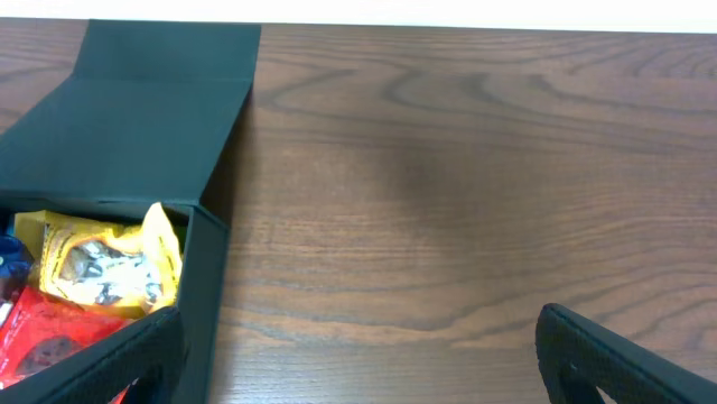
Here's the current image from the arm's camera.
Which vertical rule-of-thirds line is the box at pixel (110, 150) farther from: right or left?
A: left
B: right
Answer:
B
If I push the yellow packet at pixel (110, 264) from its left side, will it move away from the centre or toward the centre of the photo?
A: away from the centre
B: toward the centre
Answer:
B
